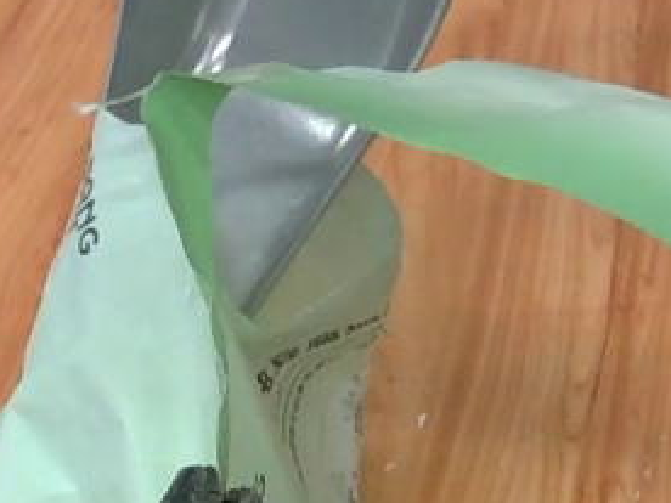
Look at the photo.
the point at (x=27, y=475) vs the point at (x=633, y=195) nearer = point at (x=633, y=195)
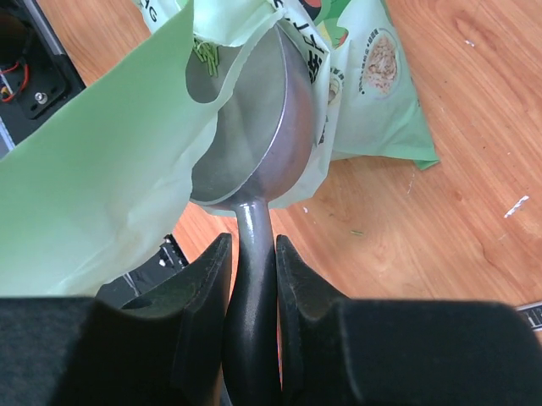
the point at (x=304, y=163) vs the point at (x=385, y=163) nearer = point at (x=304, y=163)
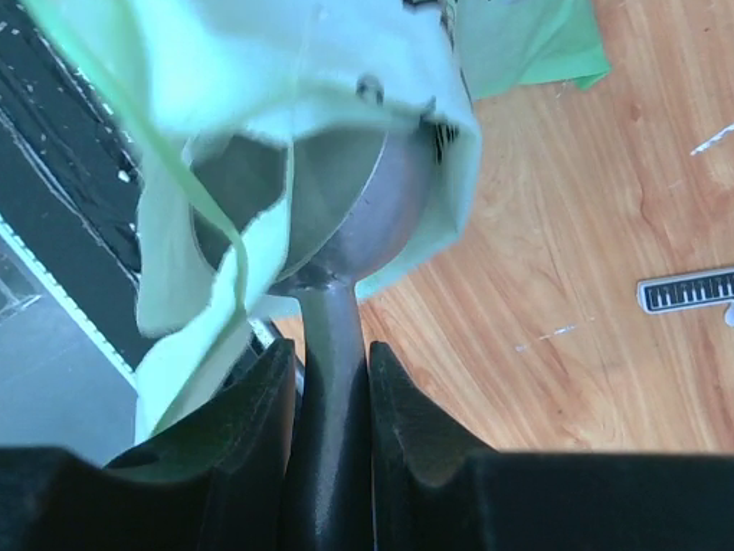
the point at (x=251, y=463) vs the point at (x=600, y=288) nearer = point at (x=251, y=463)
